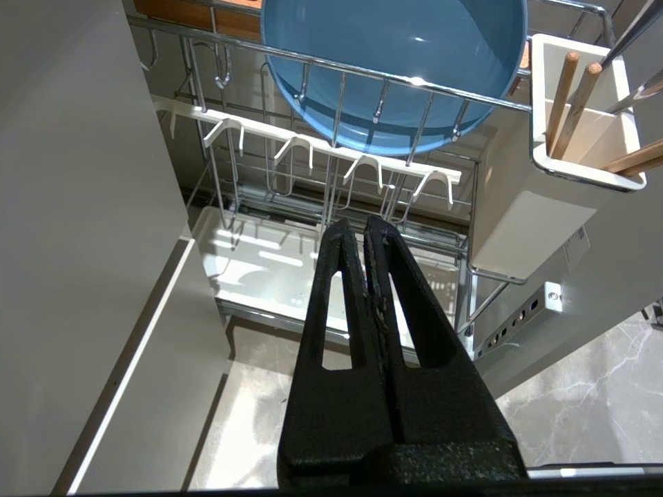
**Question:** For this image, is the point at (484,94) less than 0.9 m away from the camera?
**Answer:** yes

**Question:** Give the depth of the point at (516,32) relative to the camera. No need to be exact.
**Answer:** roughly 0.34 m

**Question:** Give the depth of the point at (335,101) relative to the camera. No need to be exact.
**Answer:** roughly 0.42 m

